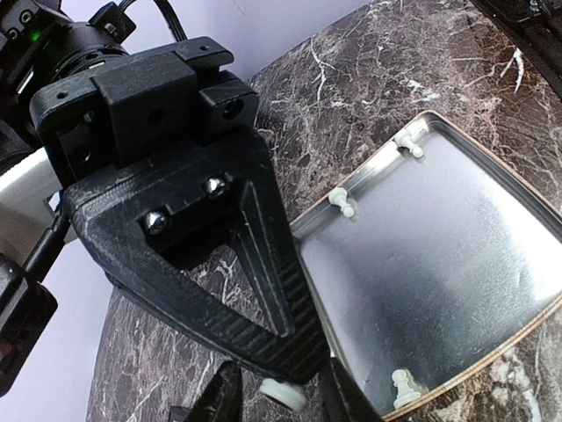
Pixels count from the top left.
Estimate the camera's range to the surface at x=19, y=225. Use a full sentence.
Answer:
Measured from the camera, the surface at x=19, y=225 is 3.1 in away.
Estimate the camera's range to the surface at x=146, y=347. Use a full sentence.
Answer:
Measured from the camera, the surface at x=146, y=347 is 13.9 in away.
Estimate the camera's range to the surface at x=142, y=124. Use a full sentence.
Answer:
Measured from the camera, the surface at x=142, y=124 is 3.0 in away.
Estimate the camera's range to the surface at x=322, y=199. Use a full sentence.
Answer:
Measured from the camera, the surface at x=322, y=199 is 9.5 in away.
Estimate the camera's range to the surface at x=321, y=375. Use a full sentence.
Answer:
Measured from the camera, the surface at x=321, y=375 is 3.1 in away.
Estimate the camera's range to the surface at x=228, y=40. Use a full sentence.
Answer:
Measured from the camera, the surface at x=228, y=40 is 21.1 in away.
